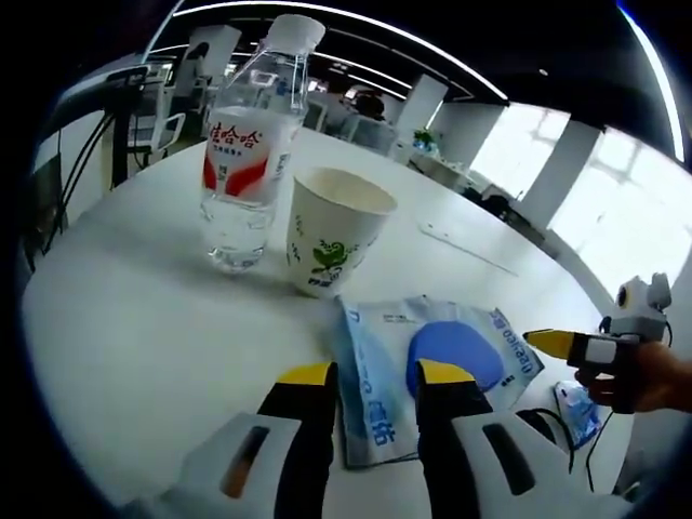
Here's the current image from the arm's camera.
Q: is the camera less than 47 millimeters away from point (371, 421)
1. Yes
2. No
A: 2.
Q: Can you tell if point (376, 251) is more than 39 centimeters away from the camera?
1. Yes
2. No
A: 2.
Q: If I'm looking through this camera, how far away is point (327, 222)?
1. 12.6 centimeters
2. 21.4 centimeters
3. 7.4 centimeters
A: 1.
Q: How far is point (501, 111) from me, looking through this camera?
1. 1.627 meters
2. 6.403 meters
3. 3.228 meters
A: 3.
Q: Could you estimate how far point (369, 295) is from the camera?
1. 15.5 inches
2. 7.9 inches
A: 2.
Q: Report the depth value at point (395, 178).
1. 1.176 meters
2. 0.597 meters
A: 2.
